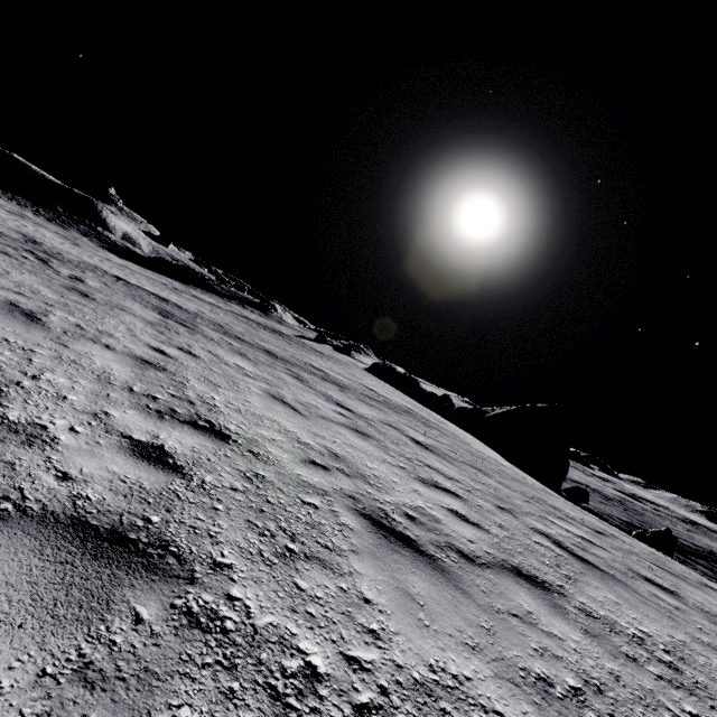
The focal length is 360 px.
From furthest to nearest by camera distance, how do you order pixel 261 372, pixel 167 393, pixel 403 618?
pixel 261 372, pixel 167 393, pixel 403 618

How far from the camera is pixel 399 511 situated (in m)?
4.30

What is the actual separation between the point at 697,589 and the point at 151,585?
1041 cm

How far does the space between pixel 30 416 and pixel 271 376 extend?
21.7ft

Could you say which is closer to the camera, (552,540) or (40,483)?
(40,483)

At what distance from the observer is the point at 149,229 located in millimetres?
79062

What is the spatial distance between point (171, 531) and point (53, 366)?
2.76 metres

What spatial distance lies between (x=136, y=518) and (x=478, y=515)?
4881mm

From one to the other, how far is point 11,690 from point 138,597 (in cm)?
53

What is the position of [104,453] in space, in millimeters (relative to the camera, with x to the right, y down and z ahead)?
(-1917, 715, 2709)

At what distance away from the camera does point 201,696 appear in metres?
1.42

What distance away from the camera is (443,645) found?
92.4 inches

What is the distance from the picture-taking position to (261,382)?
26.4 ft

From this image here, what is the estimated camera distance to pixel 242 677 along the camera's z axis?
1.56 metres

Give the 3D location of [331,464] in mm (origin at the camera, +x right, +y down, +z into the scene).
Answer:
(-369, 1423, 4820)

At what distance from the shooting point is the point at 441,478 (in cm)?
681

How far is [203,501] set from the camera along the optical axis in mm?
2688

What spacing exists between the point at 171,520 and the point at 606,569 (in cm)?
668

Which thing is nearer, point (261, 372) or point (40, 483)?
point (40, 483)

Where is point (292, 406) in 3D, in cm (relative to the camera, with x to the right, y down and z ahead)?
(-131, 96, 719)

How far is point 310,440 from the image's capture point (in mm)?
5445

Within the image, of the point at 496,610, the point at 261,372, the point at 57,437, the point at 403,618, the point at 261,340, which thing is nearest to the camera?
the point at 403,618

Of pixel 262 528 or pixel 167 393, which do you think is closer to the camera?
pixel 262 528
